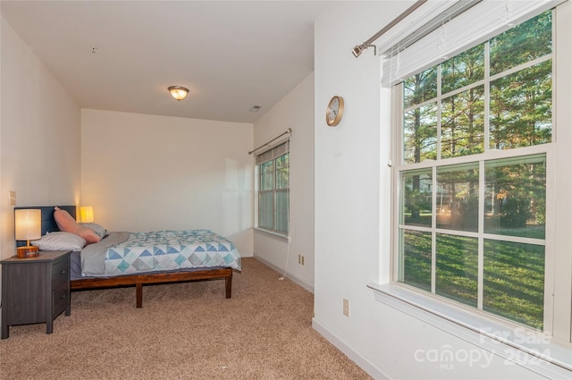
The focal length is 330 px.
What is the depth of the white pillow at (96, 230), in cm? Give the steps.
Edge pixels: (81, 222), (103, 237)
True span ~ 36.2 cm
Span in the image = sqrt((103 - 81)**2 + (237 - 222)**2) = 27 px
Depth = focal length * true span / span in the image = 330 * 36.2 / 27 = 442.4 cm
